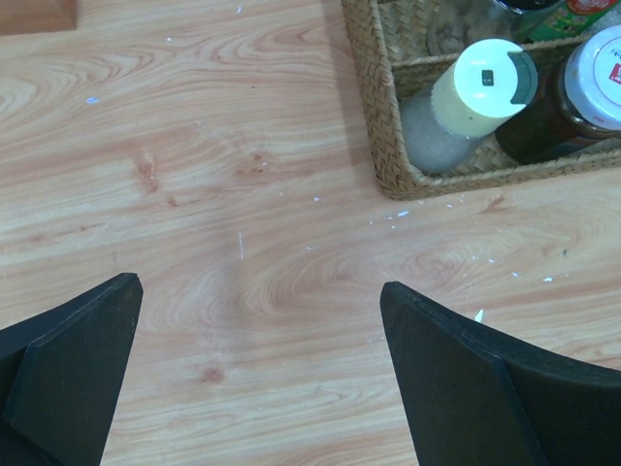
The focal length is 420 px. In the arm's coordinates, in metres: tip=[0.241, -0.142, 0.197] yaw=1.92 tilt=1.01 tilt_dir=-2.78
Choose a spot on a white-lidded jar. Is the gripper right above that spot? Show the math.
White-lidded jar: pixel (483, 91)
Going straight down, the gripper lands at: (265, 293)
Gap right in the image ≈ 0.122 m
Gap up in the image ≈ 0.112 m
Image right, in the arm's axes = (cos(yaw), sin(yaw)) = (cos(1.92), sin(1.92)) = (-0.342, 0.940)
Image up, in the arm's axes = (-sin(yaw), cos(yaw)) = (-0.940, -0.342)
Move = gap right × image right + gap up × image up = 0.122 × (-0.342, 0.940) + 0.112 × (-0.940, -0.342) = (-0.147, 0.076) m
Goal = tip + move = (0.241, -0.142) + (-0.147, 0.076) = (0.094, -0.066) m
Distance to move = √((-0.147)² + 0.076²) = 0.165 m
Lined up (within 0.02 m)? 0.165 ≥ 0.02, so no
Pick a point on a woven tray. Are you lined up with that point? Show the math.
Woven tray: pixel (397, 68)
Going straight down, the gripper lands at: (265, 293)
Gap right in the image ≈ 0.089 m
Gap up in the image ≈ 0.155 m
Image right, in the arm's axes = (cos(yaw), sin(yaw)) = (cos(1.92), sin(1.92)) = (-0.342, 0.940)
Image up, in the arm's axes = (-sin(yaw), cos(yaw)) = (-0.940, -0.342)
Move = gap right × image right + gap up × image up = 0.089 × (-0.342, 0.940) + 0.155 × (-0.940, -0.342) = (-0.176, 0.031) m
Goal = tip + move = (0.241, -0.142) + (-0.176, 0.031) = (0.065, -0.111) m
Distance to move = √((-0.176)² + 0.031²) = 0.179 m
Lined up (within 0.02 m)? 0.179 ≥ 0.02, so no
